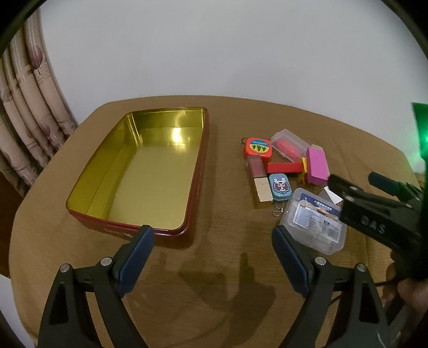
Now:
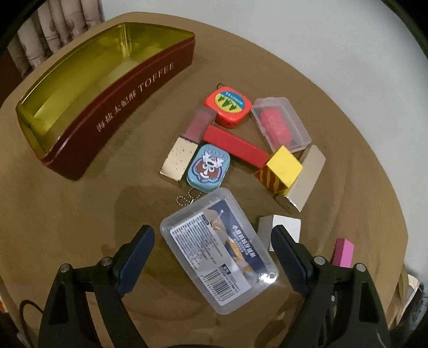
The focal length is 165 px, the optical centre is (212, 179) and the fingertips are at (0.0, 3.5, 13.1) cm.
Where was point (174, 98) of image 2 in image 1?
[222, 159]
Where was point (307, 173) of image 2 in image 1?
[319, 162]
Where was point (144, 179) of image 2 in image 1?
[245, 215]
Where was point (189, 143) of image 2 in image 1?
[262, 178]
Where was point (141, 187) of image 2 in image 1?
[246, 221]
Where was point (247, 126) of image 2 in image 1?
[275, 156]
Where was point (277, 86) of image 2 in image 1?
[267, 121]
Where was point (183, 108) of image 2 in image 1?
[234, 163]
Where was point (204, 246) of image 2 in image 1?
[311, 218]
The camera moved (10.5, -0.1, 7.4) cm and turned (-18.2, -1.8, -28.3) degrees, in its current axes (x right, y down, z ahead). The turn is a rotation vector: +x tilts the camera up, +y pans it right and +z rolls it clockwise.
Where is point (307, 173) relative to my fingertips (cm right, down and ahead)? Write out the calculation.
Same point in image 1: (319, 162)
Lens distortion: too large to triangulate
Depth by eye ≈ 16.6 cm
Right of the camera ≈ 11.0 cm
Down from the camera ≈ -0.6 cm
Offset = (right, down, depth) − fingertips = (11.0, -0.6, 16.6) − (0.0, 3.5, 13.1) = (11.0, -4.1, 3.5) cm
Between the fingers? no
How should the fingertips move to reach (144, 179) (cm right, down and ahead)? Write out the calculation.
Same point in image 1: (245, 215)
Lens distortion: small
With the camera's turn undone = (245, 215) rotated by (18.2, 1.8, 28.3) degrees = (241, 176)
Shift in x = 241 − 144 = 97 px
Pixels from centre = 241 − 212 = 29 px
Depth = (focal length × move right − pixels from centre × move ahead) ÷ shift = (165 × 10.5 − 29 × 7.4) ÷ 97 = (1732.5 − 214.6) ÷ 97 = 1517.9 ÷ 97 = 15.6 cm
Right of the camera ≈ -6.9 cm
Down from the camera ≈ 0.0 cm
Offset = (right, down, depth) − fingertips = (-6.9, 0.0, 15.6) − (0.0, 3.5, 13.1) = (-6.9, -3.5, 2.5) cm
Between the fingers? no
